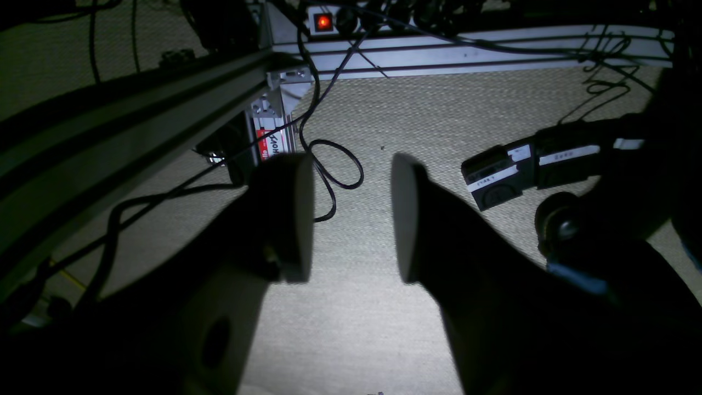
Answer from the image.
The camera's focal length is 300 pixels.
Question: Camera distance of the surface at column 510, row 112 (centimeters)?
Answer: roughly 65.9 centimeters

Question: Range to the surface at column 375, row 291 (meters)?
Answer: roughly 0.957 meters

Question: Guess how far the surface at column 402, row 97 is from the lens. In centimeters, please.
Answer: roughly 65.7 centimeters

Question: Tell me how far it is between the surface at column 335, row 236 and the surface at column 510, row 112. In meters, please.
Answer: roughly 0.537 meters

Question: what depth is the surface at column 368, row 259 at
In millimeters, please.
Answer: roughly 894 millimeters

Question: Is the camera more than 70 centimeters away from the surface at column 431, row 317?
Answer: yes

